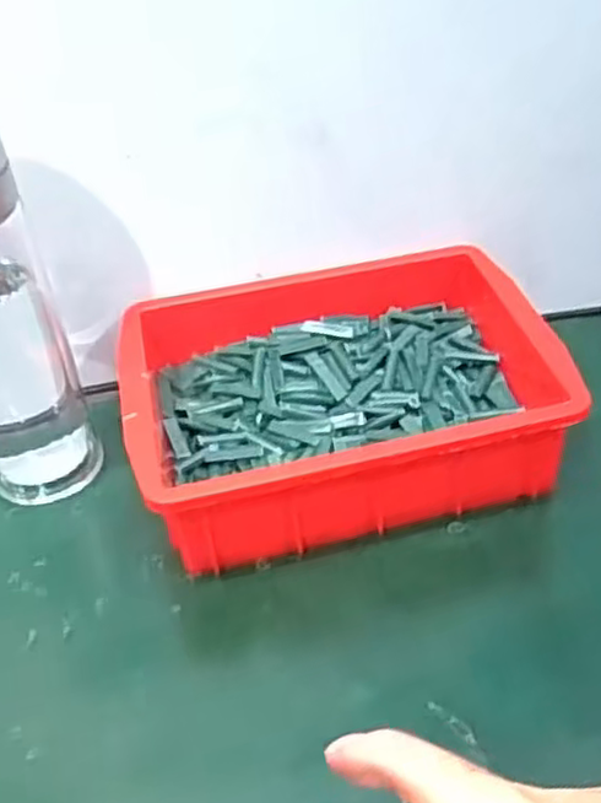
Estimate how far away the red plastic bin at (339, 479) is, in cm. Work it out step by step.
Endpoints: (124, 450), (567, 348)
Real size ~ 28.4 cm
Size in the image = sqrt((567 - 124)**2 + (450 - 348)**2) = 455 px
Focal length ~ 830 px
Distance from the camera = focal length * real size / size in the image = 830 * 28.4 / 455 = 51.8 cm
